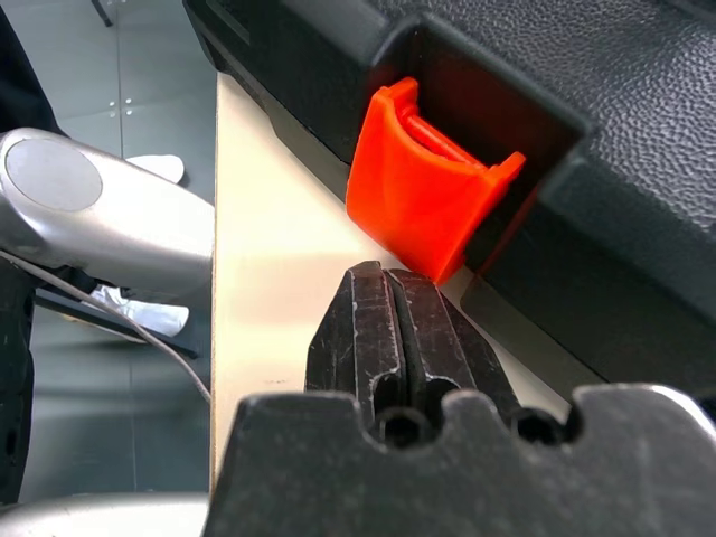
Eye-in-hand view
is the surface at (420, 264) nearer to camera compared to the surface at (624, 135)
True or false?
False.
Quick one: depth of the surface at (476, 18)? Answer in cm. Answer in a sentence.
In camera coordinates, the surface at (476, 18) has a depth of 7.6 centimeters.
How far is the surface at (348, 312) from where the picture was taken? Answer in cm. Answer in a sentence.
The photo places the surface at (348, 312) at a depth of 7.2 centimeters.
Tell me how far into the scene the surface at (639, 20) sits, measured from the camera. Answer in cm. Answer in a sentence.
The surface at (639, 20) lies at roughly 7.4 centimeters from the camera.
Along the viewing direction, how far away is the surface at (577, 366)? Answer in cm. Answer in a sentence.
Seen from the camera, the surface at (577, 366) lies at a depth of 8.5 centimeters.
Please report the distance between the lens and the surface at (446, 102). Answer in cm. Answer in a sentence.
The surface at (446, 102) has a depth from the camera of 8.0 centimeters.
